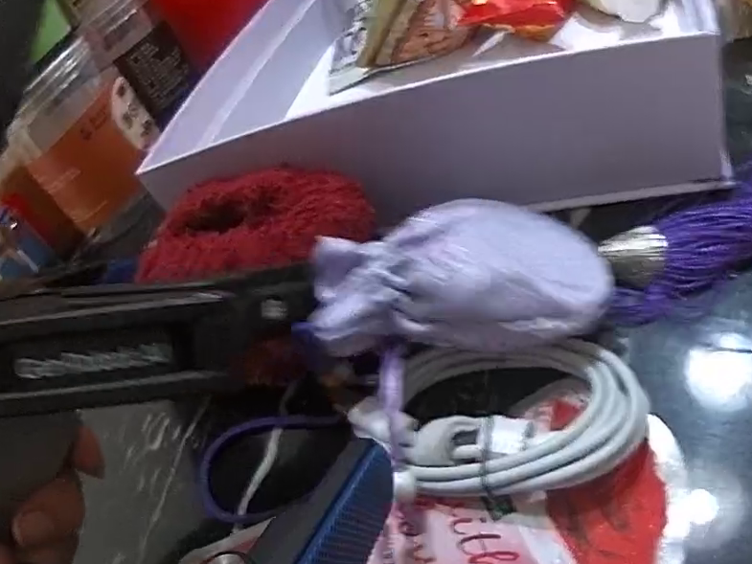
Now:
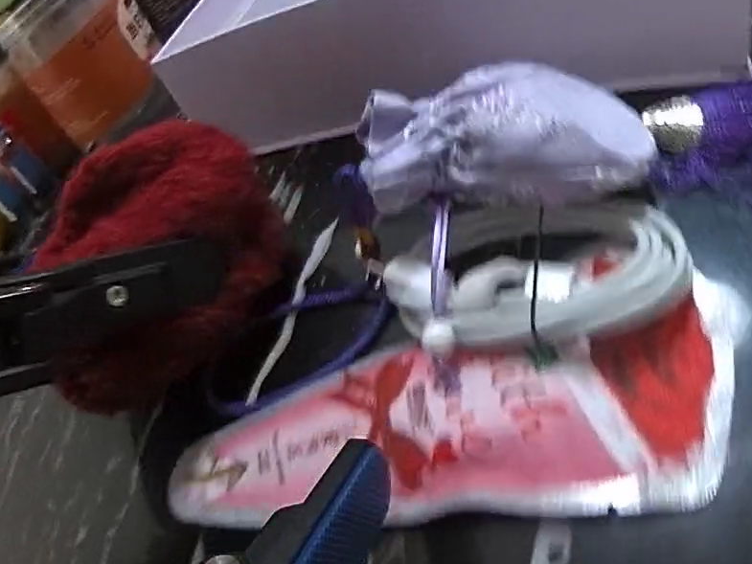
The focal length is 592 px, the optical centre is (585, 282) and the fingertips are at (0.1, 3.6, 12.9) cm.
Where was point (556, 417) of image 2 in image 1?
out of view
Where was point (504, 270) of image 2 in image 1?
[459, 422]
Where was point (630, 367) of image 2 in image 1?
[584, 516]
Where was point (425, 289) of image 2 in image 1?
[386, 437]
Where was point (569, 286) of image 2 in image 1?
[523, 439]
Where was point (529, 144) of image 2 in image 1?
[474, 297]
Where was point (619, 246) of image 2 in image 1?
[577, 385]
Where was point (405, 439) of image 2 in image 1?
out of view
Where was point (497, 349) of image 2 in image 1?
[456, 497]
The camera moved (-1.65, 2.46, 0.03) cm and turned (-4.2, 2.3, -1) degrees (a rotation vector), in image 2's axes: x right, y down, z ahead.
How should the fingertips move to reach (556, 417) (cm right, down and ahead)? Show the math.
Same point in image 1: out of view, so can't triangulate
Depth ≈ 12.4 cm
Right of the camera = (x - centre x) * depth / focal length = (556 - 585) * 12.4 / 592 = -0.6 cm
Down from the camera = (y - centre y) * depth / focal length = (417 - 282) * 12.4 / 592 = 2.8 cm
Offset = (right, down, depth) - fingertips = (-0.6, 2.8, 12.4) - (0.1, 3.6, 12.9) = (-0.7, -0.8, -0.5) cm
Between the fingers? yes
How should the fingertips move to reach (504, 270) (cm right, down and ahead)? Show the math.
Same point in image 1: (459, 422)
Lens distortion: small
With the camera's turn undone = (459, 422) rotated by (4.2, -2.3, 1) degrees = (434, 376)
Disparity in y = 376 - 270 = 106 px
Pixels from centre = 376 - 282 = 94 px
Depth = (focal length * move down - pixels from centre * move ahead) / disparity = (592 * 2.46 - 94 * 0.03) / 106 = (1456.32 - 2.82) / 106 = 1453.5 / 106 = 13.7 cm
Right of the camera = (x - centre x) * depth / focal length = (504 - 585) * 13.7 / 592 = -1.9 cm
Down from the camera = (y - centre y) * depth / focal length = (270 - 282) * 13.7 / 592 = -0.3 cm
Offset = (right, down, depth) - fingertips = (-1.9, -0.3, 13.7) - (0.1, 3.6, 12.9) = (-2.0, -3.9, 0.8) cm
Between the fingers? no
